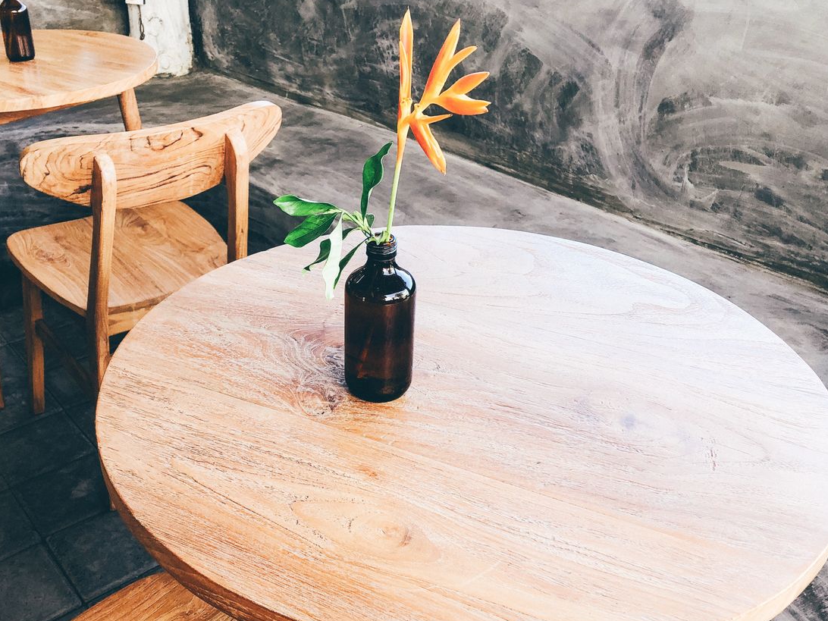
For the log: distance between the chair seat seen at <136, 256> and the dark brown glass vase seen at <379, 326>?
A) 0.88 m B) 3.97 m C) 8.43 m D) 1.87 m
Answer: A
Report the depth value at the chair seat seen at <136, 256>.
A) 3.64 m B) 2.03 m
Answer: B
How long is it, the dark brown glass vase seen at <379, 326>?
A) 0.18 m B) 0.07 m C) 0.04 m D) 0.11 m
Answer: A
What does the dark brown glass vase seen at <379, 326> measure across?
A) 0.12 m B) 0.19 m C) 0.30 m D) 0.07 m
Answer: D
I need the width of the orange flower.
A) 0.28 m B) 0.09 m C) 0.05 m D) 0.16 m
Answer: B
